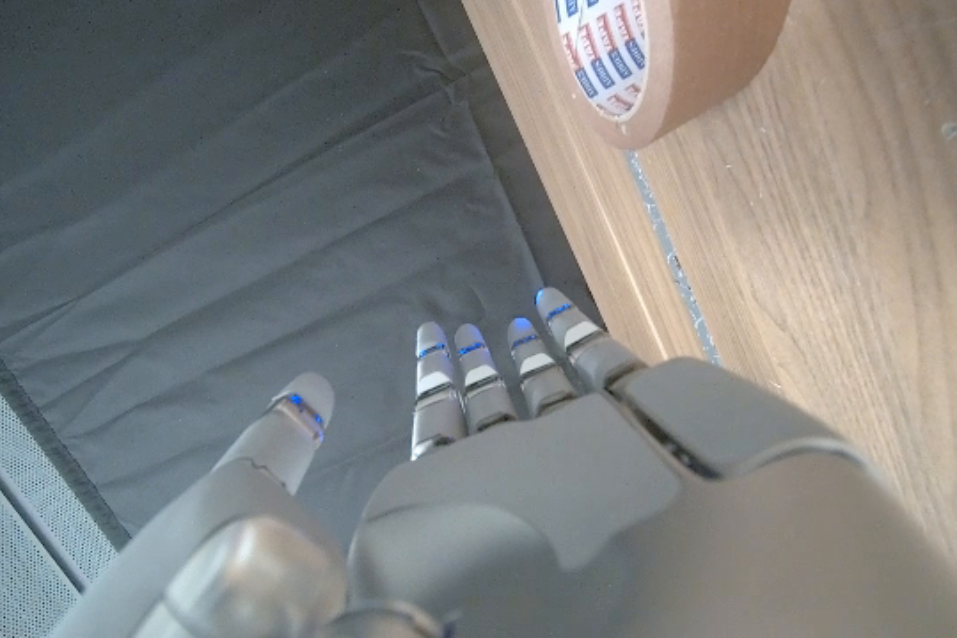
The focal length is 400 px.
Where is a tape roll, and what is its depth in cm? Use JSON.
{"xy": [661, 54], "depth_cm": 14.6}
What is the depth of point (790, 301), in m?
0.214
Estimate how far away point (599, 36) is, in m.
0.213
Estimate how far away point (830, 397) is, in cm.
21.9
